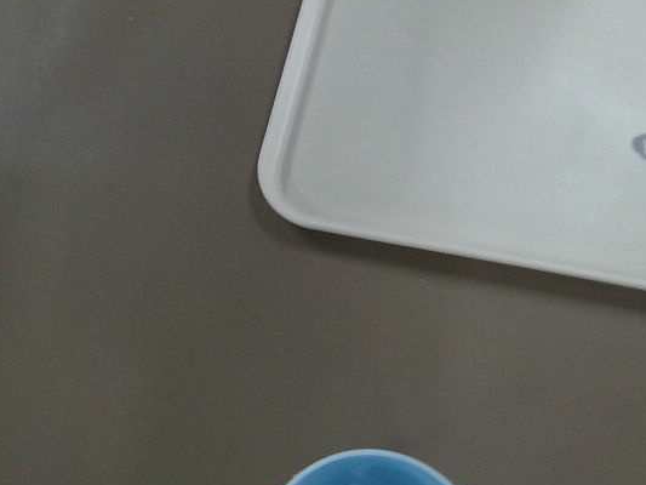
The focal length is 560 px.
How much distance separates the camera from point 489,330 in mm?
302

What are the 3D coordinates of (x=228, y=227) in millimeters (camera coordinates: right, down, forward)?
(-56, -9, 333)

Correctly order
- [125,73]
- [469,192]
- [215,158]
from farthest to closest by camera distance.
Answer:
[125,73], [215,158], [469,192]

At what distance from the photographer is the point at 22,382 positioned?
323 mm

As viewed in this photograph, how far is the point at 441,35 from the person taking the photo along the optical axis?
1.149 ft

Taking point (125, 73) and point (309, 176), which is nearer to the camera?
point (309, 176)

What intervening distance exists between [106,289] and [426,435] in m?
0.20

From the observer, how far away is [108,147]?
1.169ft

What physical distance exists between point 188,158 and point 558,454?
26.7 cm

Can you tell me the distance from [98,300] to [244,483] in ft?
0.44

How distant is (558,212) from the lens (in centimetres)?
31.4

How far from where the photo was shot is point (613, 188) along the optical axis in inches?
12.38

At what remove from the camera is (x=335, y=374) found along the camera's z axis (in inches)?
12.02

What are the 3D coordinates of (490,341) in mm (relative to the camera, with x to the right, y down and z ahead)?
(90, 53, 301)

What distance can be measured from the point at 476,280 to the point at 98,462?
0.23m

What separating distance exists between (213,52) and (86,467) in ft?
0.86

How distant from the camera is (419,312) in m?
0.31

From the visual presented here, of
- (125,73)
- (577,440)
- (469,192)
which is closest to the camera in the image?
(577,440)

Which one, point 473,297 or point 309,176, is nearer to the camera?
point 473,297

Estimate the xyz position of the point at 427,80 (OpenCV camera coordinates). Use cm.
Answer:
(6.3, -9.8, 34.4)

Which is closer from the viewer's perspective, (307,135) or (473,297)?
(473,297)

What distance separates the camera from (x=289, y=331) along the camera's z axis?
1.030 ft

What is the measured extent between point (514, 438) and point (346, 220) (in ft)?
0.49
